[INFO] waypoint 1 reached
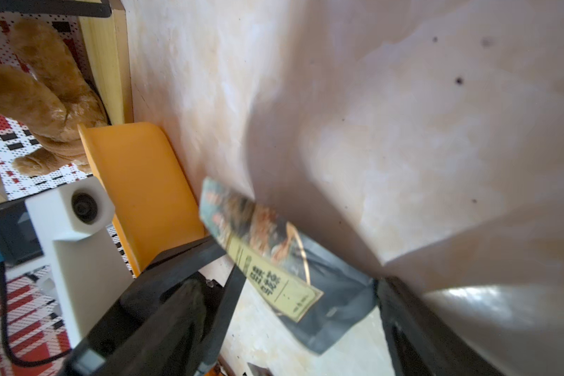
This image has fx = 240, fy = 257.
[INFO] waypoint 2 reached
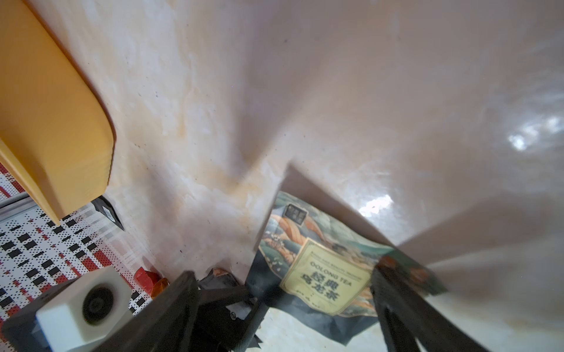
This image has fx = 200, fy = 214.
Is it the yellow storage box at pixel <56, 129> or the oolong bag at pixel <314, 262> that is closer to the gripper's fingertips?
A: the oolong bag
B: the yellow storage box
A
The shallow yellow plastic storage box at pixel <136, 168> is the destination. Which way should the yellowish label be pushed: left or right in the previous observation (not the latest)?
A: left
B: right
A
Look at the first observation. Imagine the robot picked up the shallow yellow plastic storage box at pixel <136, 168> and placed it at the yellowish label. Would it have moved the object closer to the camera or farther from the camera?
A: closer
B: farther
A
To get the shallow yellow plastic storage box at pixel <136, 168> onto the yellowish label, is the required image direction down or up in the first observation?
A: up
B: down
B
